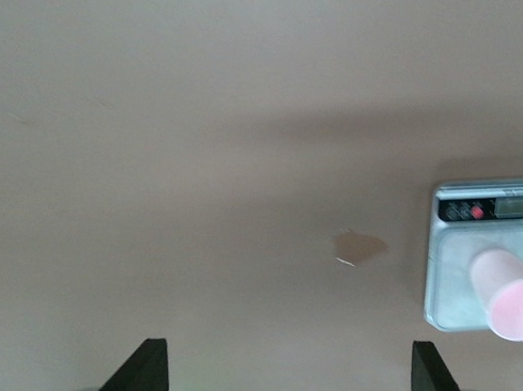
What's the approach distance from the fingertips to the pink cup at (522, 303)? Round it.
10 in.
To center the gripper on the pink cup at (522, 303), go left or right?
Right.
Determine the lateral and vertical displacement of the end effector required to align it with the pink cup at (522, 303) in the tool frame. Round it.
Right: 9 in, down: 3 in.
